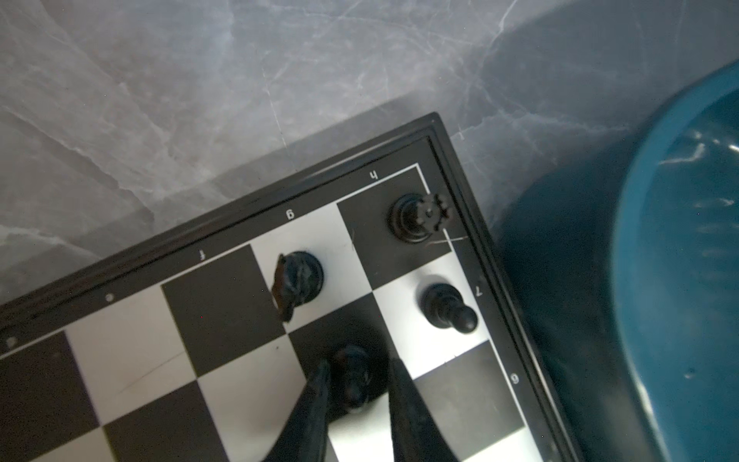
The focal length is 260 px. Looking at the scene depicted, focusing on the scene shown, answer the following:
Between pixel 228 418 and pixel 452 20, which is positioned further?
pixel 452 20

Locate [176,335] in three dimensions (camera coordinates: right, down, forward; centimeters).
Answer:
(-6.8, 3.8, 9.6)

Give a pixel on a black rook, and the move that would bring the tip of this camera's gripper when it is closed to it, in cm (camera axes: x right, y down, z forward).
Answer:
(418, 218), offset (1.8, -5.3, -1.7)

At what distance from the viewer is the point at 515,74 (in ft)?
0.43

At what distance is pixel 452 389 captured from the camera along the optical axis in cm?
10.1

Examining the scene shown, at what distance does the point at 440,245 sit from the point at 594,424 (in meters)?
0.07

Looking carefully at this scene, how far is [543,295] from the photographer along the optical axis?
93mm

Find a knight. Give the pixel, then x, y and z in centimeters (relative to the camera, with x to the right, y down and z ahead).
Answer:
(297, 280), at (-1.8, 1.4, 7.3)

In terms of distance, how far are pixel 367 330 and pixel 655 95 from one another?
0.605 feet

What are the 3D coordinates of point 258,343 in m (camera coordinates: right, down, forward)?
(-0.039, 0.041, 0.097)

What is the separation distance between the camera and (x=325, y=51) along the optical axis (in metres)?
0.12

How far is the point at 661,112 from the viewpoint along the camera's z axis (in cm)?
6.2

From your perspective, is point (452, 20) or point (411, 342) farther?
point (452, 20)

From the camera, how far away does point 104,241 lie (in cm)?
11.5

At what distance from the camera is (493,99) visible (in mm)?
129

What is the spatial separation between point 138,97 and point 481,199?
0.17m

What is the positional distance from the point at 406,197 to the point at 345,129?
0.05 m

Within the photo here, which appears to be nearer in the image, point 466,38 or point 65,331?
point 65,331

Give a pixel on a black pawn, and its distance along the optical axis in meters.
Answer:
(354, 375), 0.083 meters

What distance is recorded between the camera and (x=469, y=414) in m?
0.10
